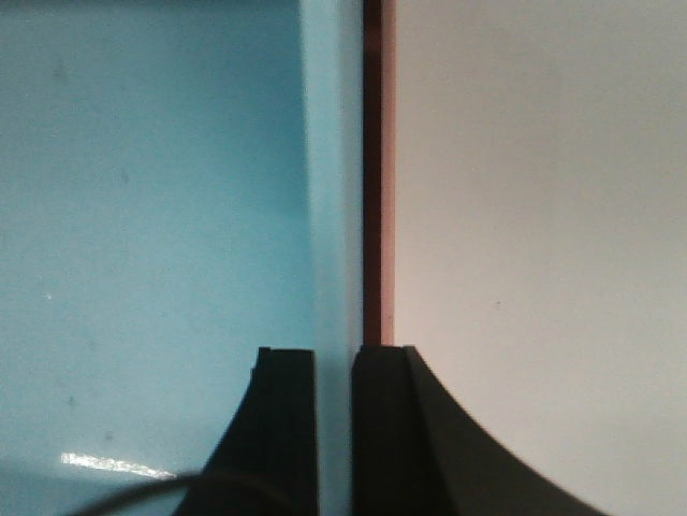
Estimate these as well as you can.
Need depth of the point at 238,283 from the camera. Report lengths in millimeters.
216
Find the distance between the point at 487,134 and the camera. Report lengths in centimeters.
25.8
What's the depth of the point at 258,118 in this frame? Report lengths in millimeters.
213
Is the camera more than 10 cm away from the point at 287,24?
Yes
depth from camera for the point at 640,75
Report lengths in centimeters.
24.5
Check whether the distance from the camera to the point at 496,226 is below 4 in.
No
